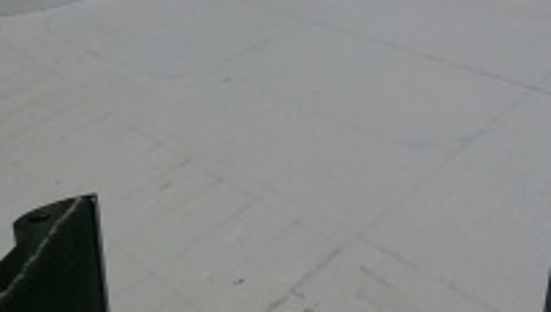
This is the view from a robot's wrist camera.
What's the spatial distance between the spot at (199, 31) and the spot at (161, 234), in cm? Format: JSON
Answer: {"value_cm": 17.5}
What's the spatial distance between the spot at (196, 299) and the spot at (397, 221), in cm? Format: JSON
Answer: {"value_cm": 7.2}
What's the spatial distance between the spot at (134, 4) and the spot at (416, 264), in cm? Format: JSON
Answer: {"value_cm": 28.2}
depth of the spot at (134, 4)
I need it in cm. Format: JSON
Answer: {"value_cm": 39.1}
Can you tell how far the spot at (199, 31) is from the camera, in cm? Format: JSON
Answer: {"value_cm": 34.6}
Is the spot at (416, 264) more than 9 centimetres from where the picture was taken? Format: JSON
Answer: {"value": true}
